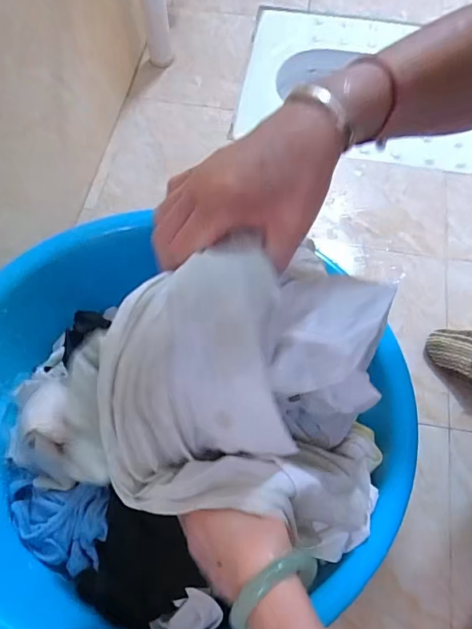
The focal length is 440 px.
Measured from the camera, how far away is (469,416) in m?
0.591

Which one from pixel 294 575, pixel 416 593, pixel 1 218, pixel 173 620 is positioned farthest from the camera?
pixel 1 218

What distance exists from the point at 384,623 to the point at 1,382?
53.2 centimetres

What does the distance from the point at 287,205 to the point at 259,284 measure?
0.165 ft

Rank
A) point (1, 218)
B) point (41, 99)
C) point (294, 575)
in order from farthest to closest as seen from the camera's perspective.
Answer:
point (41, 99) > point (1, 218) > point (294, 575)

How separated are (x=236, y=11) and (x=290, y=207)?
0.975m

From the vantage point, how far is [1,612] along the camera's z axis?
347 millimetres

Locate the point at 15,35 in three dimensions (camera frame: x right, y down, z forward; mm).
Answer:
(-253, -312, 611)

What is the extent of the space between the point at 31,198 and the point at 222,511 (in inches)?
20.26

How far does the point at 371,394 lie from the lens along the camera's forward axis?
1.176 feet

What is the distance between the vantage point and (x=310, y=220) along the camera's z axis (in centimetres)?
29.5

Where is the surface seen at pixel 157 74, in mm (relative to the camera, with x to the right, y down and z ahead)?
(-146, -449, 993)

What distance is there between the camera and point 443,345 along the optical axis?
0.628m

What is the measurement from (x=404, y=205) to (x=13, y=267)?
0.647 m

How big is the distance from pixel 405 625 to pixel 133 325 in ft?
1.567

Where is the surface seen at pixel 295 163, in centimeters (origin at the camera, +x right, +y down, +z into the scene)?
(3.7, -8.4, 28.3)

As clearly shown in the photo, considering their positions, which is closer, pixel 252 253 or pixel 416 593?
pixel 252 253

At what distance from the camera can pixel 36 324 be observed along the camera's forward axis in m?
0.563

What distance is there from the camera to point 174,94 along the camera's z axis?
0.950m

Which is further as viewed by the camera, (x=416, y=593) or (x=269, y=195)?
(x=416, y=593)

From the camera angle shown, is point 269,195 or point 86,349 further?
point 86,349

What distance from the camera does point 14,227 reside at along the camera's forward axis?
2.011ft

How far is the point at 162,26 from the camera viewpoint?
992 mm
